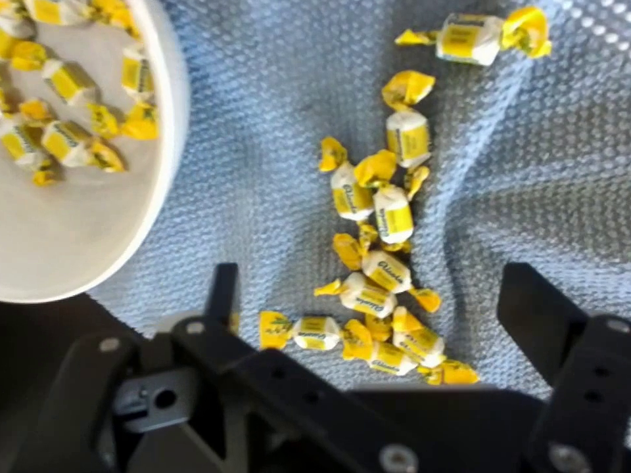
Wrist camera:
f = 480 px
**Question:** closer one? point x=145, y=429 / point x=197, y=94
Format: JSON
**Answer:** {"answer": "point x=145, y=429"}

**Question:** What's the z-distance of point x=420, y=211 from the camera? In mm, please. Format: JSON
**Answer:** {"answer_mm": 216}

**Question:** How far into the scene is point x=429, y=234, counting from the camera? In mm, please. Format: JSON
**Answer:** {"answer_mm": 220}

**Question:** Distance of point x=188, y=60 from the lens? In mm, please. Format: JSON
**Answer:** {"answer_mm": 213}

